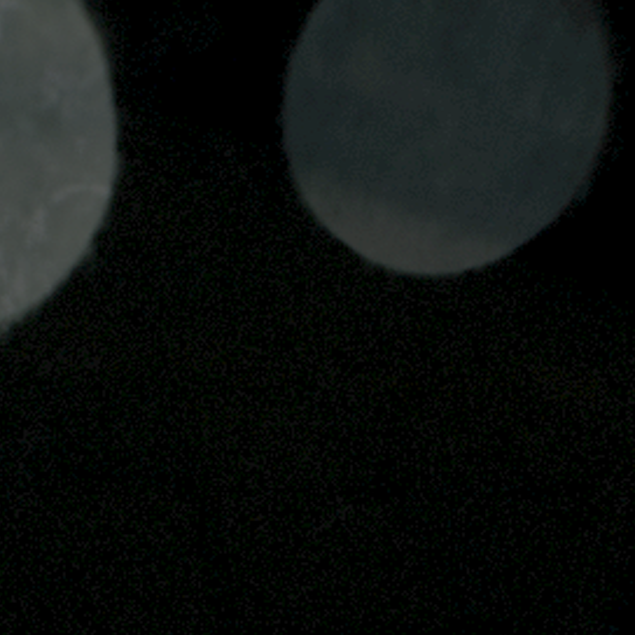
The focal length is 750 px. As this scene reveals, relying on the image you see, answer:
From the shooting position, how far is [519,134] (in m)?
0.38

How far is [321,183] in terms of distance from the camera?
362 mm

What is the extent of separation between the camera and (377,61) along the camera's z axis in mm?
350

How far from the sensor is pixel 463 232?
0.39 metres

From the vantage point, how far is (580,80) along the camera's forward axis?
378 mm
